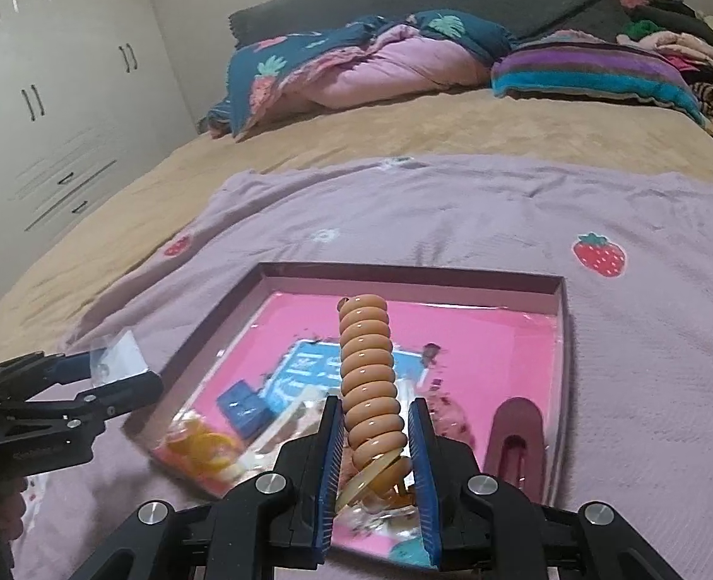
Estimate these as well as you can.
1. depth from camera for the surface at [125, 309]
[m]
0.447 m
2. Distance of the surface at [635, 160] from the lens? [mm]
496 mm
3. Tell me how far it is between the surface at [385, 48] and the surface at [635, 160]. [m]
0.913 m
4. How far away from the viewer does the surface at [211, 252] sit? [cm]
52.0 cm
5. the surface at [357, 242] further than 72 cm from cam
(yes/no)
No
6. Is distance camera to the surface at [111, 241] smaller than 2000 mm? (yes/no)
Yes
